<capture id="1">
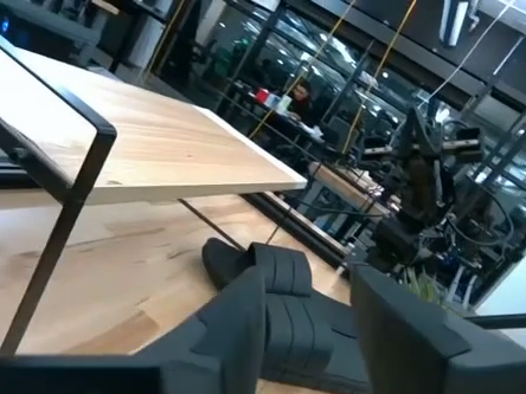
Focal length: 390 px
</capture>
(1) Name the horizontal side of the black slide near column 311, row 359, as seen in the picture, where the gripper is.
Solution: Left
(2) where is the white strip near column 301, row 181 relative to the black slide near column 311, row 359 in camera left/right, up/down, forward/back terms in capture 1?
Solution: 0.1 cm left; 19.0 cm up; 15.2 cm forward
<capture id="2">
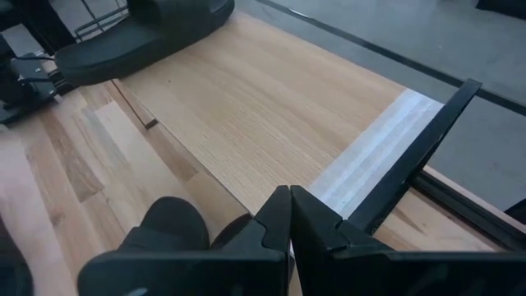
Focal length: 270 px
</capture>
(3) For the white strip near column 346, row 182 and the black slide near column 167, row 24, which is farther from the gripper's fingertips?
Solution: The black slide
